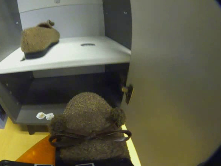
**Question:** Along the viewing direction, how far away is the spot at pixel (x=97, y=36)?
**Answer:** 47 cm.

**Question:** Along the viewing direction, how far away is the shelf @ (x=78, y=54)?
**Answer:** 27 cm.

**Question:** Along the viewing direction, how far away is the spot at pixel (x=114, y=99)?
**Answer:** 44 cm.

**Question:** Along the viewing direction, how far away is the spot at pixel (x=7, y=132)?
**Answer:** 35 cm.

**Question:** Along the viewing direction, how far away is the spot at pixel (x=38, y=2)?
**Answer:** 32 cm.

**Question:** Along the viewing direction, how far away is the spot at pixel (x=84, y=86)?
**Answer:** 49 cm.

